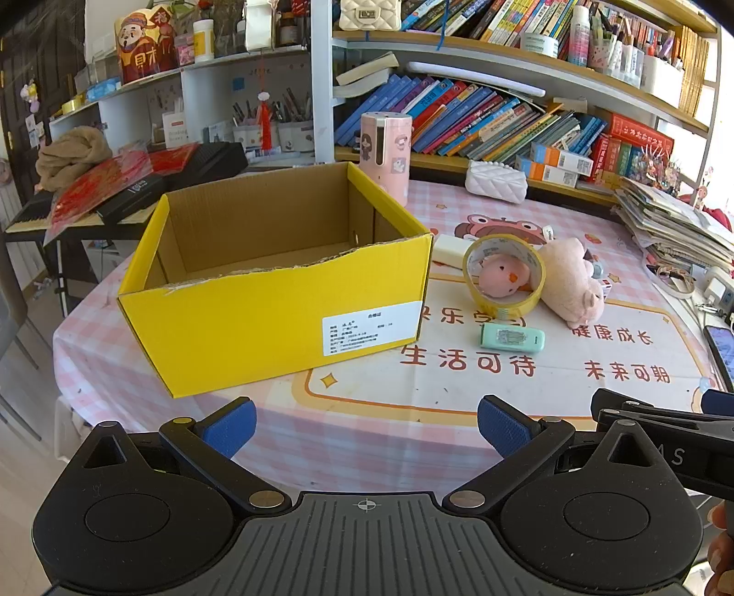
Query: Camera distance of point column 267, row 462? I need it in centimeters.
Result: I'd estimate 32.9 cm.
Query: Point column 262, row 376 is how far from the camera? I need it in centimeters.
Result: Approximately 27.7 cm.
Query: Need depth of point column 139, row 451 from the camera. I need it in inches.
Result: 2.7 in.
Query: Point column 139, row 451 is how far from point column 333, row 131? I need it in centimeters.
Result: It comes to 72.7 cm.
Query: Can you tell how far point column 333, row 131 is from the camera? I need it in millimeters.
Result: About 654 mm.
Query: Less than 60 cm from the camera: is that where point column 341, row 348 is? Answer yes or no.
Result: Yes
